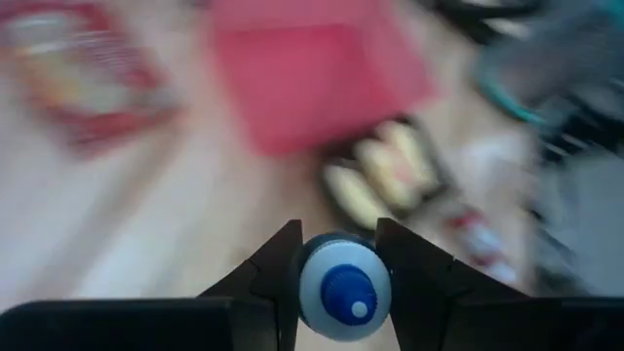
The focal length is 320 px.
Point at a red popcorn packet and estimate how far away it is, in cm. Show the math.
Location: (98, 91)
Edge pixels: (34, 102), (122, 29)
Size in the image = √((122 − 34)² + (102 − 29)²) = 114 px
Real size ≈ 10.7 cm
Distance from the camera = focal length × real size / size in the image = 320 × 10.7 / 114 = 30.0 cm
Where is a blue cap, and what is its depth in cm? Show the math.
Location: (347, 291)
Edge pixels: (349, 264), (349, 325)
Size in the image = 325 − 264 = 61 px
Real size ≈ 1.4 cm
Distance from the camera = focal length × real size / size in the image = 320 × 1.4 / 61 = 7.3 cm
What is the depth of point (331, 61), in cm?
44.5
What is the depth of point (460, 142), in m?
0.505
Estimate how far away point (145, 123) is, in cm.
30.1
